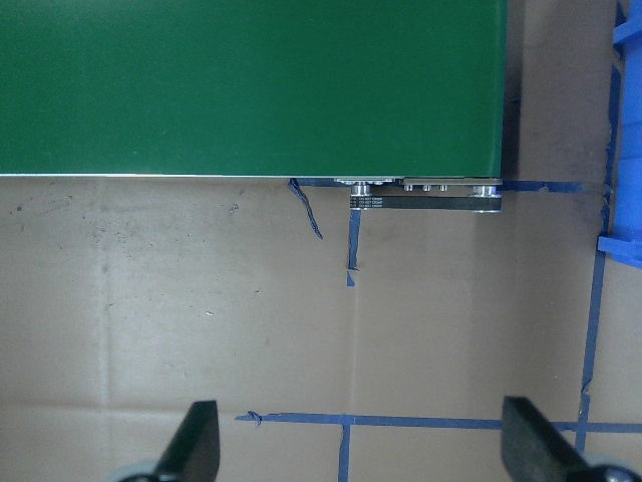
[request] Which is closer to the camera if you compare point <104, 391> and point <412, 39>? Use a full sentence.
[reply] Between point <104, 391> and point <412, 39>, the one that comes first in depth is point <412, 39>.
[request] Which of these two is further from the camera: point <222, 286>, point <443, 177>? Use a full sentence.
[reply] Comparing point <222, 286> with point <443, 177>, the object at greater depth is point <222, 286>.
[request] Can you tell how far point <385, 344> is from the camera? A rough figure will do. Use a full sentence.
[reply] The distance from the camera to point <385, 344> is 0.47 m.
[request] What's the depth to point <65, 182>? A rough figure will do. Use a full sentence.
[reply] Point <65, 182> is at a depth of 0.45 m.
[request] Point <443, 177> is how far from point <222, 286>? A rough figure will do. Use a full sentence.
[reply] The actual distance between point <222, 286> and point <443, 177> is close to 0.24 m.
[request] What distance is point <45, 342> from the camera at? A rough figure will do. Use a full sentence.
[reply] Along the camera's viewing axis, point <45, 342> is 0.47 m out.
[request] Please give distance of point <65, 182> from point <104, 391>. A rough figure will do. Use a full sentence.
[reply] The direct distance between point <65, 182> and point <104, 391> works out to 0.21 m.
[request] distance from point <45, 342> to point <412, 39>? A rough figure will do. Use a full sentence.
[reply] The segment joining point <45, 342> and point <412, 39> has a length of 0.45 m.
